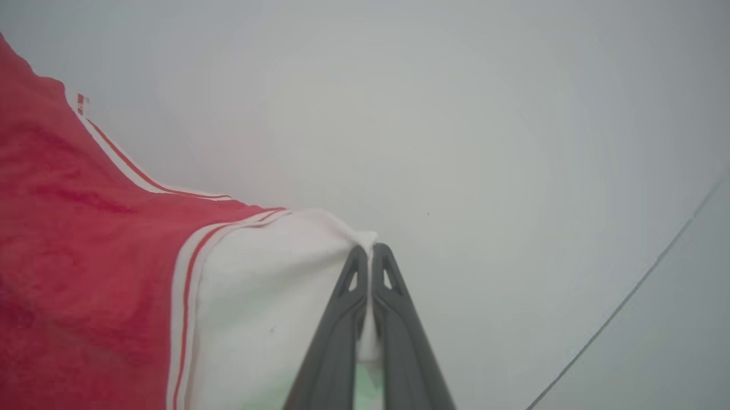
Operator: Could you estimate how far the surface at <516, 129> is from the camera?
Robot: Its depth is about 13.6 inches.
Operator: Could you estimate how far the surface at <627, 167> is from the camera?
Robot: Its depth is about 13.8 inches.
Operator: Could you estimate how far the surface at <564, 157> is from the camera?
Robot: Its depth is about 13.7 inches.
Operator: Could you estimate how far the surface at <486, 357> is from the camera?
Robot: Its depth is about 14.3 inches.
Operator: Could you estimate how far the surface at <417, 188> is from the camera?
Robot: Its depth is about 13.9 inches.
